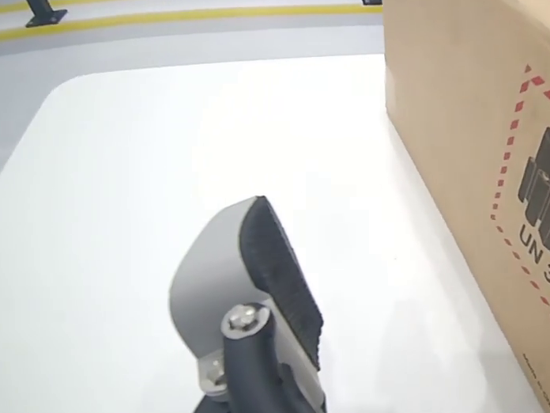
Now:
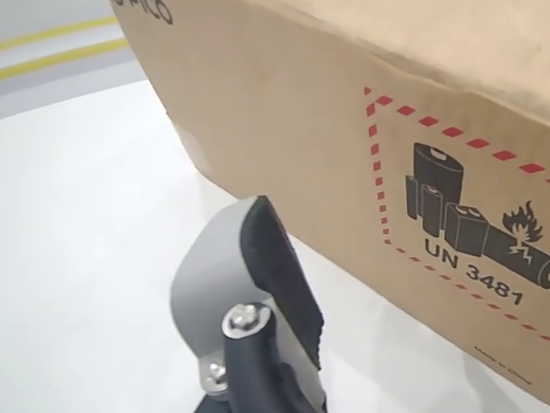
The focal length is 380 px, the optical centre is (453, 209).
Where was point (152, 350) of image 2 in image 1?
[342, 308]
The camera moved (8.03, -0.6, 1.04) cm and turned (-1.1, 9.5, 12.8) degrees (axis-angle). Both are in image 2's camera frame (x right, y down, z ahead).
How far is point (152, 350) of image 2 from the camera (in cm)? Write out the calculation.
Same point in image 1: (342, 308)
Lens distortion: too large to triangulate
Depth: about 20.2 cm
